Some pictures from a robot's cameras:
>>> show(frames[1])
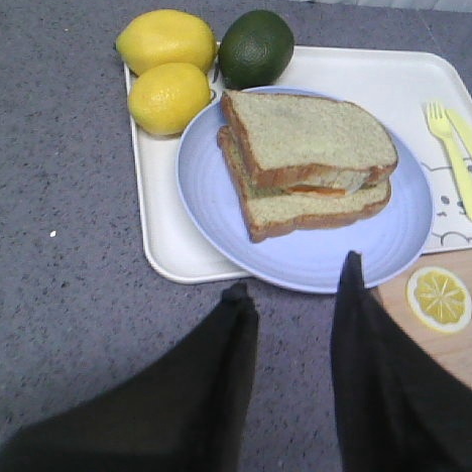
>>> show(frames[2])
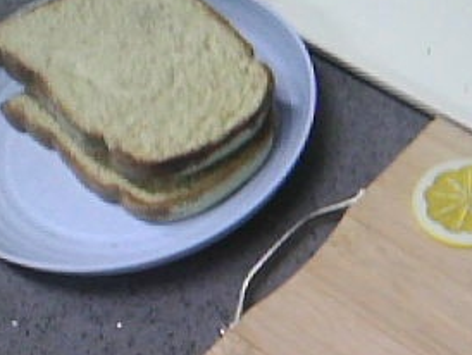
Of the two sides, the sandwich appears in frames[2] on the left.
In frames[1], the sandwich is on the right.
